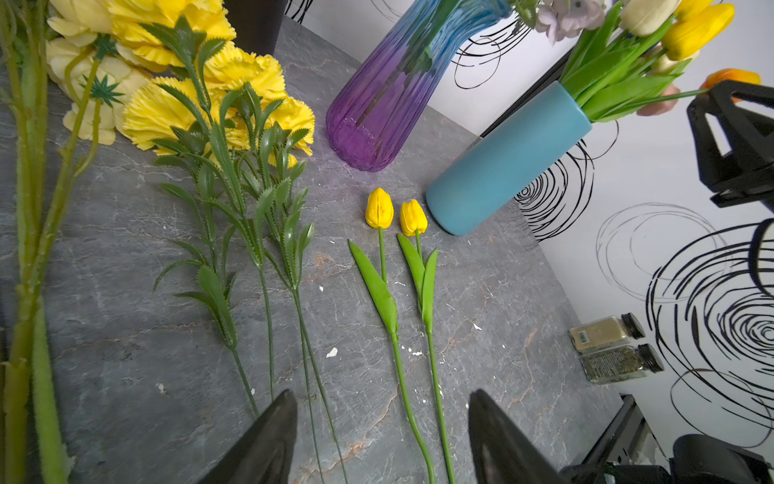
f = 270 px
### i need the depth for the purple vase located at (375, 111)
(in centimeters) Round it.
Around 32 cm.

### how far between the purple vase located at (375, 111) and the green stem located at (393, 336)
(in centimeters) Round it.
Around 24 cm.

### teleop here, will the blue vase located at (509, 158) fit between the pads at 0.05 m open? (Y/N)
N.

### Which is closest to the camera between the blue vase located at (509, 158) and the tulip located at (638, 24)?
The tulip.

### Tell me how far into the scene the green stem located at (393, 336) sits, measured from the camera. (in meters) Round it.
Around 0.26 m.

